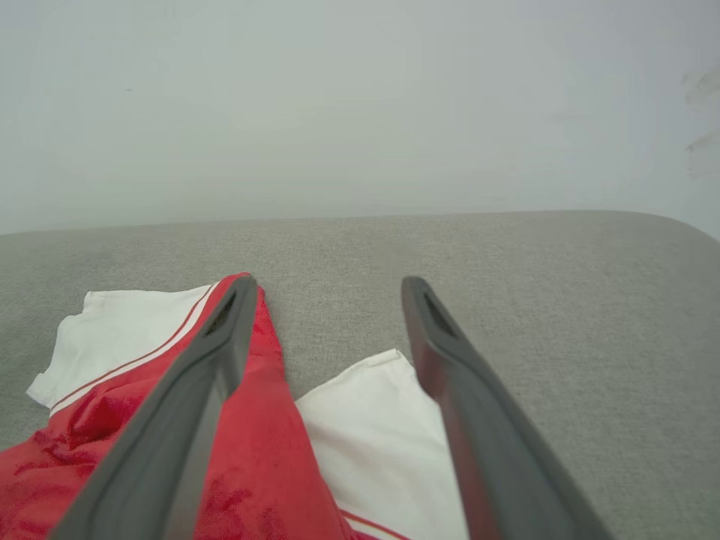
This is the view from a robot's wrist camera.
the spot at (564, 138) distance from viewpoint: 55.7 centimeters
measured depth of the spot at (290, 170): 59.6 centimeters
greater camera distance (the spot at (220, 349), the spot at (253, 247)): The spot at (253, 247)
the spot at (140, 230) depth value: 47.8 centimeters
